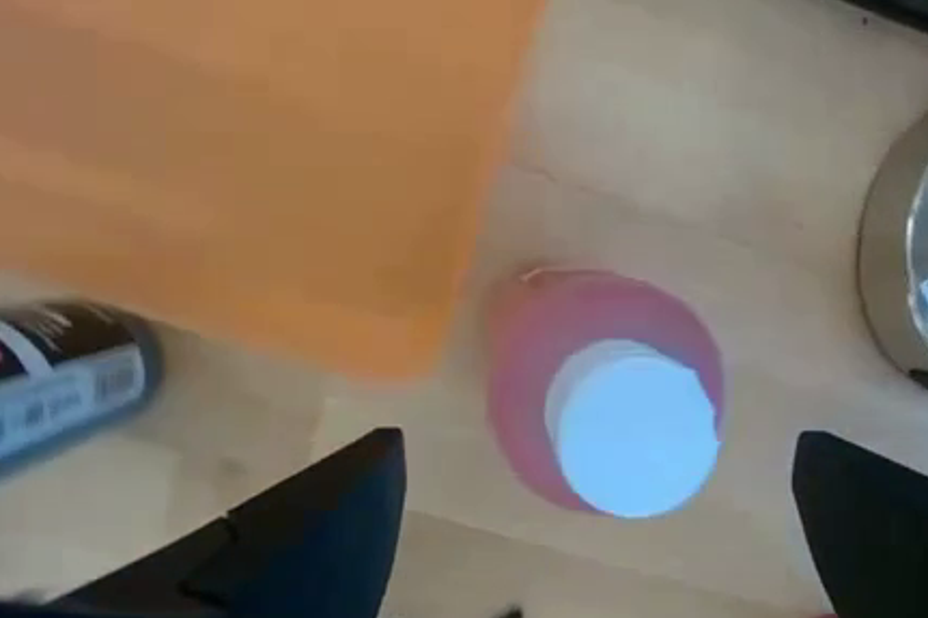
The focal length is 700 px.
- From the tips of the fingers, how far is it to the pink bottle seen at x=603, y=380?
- 1.3 centimetres
